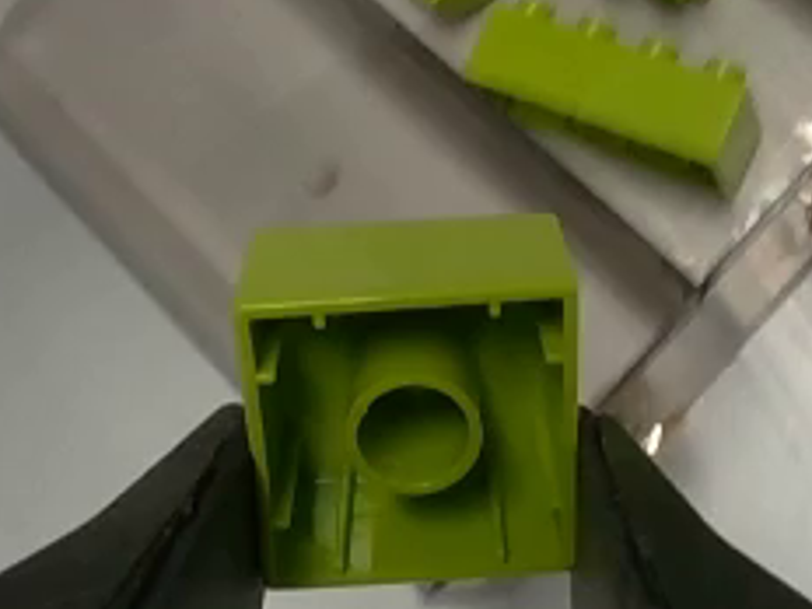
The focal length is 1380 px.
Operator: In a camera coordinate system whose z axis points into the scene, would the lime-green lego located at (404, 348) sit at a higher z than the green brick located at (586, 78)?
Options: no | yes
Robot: no
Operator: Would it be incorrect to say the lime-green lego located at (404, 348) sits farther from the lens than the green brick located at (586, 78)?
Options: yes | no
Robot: yes
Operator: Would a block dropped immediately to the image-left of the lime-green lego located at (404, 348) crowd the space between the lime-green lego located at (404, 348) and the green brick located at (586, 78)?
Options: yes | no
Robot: no
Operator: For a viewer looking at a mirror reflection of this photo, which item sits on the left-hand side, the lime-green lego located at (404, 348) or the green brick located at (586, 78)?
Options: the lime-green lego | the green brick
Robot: the green brick
